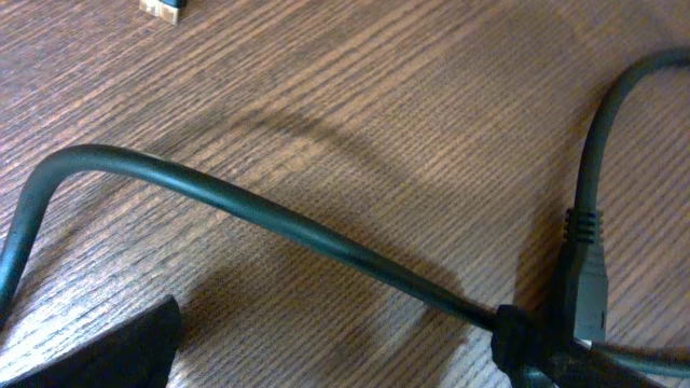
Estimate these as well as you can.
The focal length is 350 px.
- From where the camera is, is the surface at (157, 364) the more distant one compared to the surface at (207, 109)? Reply YES or NO.
- NO
- what is distance of the surface at (207, 282) to the camera
No need to be exact.
- 101 mm
- Please estimate how far the surface at (687, 171) lies from the surface at (328, 362). No need to be exact.
- 139 mm
- For the log: distance between the surface at (157, 364) and the surface at (114, 238)? No need to be exact.
- 40 mm
- Depth difference? the surface at (687, 171) vs. the surface at (114, 238). No need to be exact.
- 21 mm
- What's the camera depth reading for the surface at (328, 362)? No need to be exact.
- 102 mm
- Could you work out the distance between the surface at (207, 282) and the surface at (207, 109)? No need to be exact.
- 53 mm
